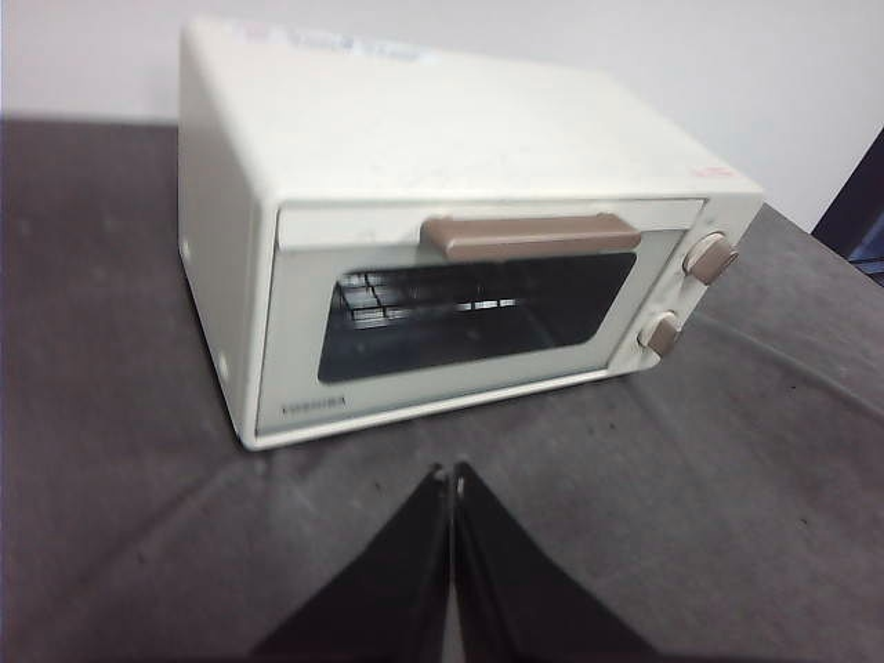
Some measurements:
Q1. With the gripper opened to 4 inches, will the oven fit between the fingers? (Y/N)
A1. N

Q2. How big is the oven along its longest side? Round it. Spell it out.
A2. seventeen inches

